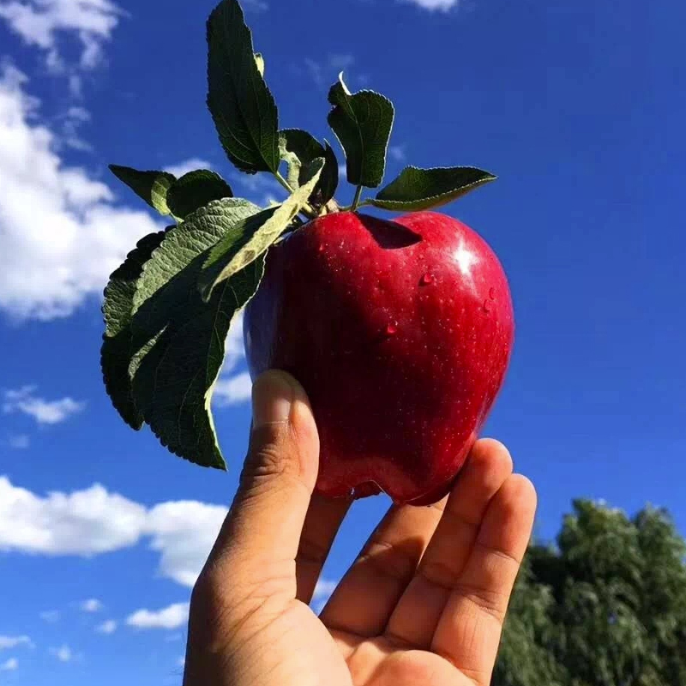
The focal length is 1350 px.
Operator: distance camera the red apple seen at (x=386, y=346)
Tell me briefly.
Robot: From the lens, the red apple seen at (x=386, y=346) is about 38 centimeters away.
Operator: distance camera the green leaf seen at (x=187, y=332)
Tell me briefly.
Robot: From the lens, the green leaf seen at (x=187, y=332) is about 37 centimeters away.
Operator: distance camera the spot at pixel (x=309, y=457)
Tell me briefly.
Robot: From the lens, the spot at pixel (x=309, y=457) is about 39 centimeters away.
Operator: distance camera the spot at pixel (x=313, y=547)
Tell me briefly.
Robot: From the lens, the spot at pixel (x=313, y=547) is about 53 centimeters away.
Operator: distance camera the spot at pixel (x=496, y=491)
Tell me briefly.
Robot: From the lens, the spot at pixel (x=496, y=491) is about 49 centimeters away.
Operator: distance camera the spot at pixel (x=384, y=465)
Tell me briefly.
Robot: From the lens, the spot at pixel (x=384, y=465) is about 40 centimeters away.
